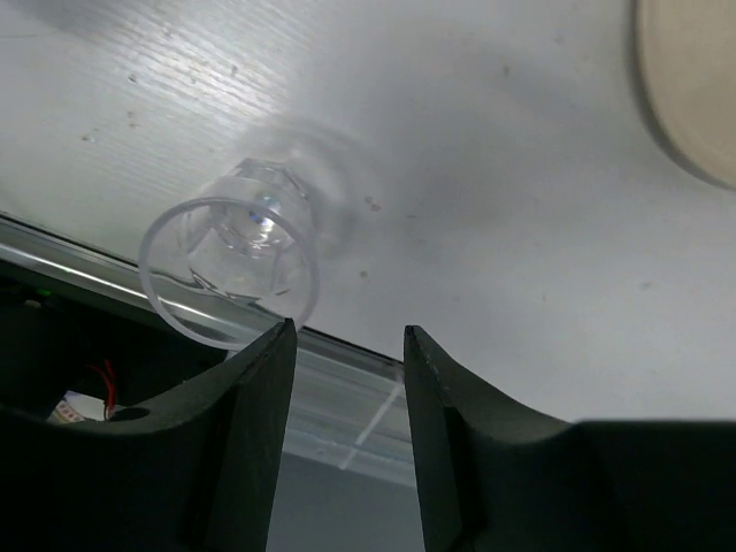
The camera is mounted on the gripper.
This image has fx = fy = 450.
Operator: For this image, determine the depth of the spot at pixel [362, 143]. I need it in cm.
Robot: 21 centimetres
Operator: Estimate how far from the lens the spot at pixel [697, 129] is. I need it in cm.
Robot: 20 centimetres
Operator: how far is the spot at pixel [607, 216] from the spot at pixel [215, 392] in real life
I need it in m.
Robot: 0.22 metres
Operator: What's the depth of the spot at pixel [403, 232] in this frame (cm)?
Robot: 23 centimetres
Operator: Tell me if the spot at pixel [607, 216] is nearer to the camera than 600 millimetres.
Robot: yes
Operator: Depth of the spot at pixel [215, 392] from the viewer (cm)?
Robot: 9 centimetres
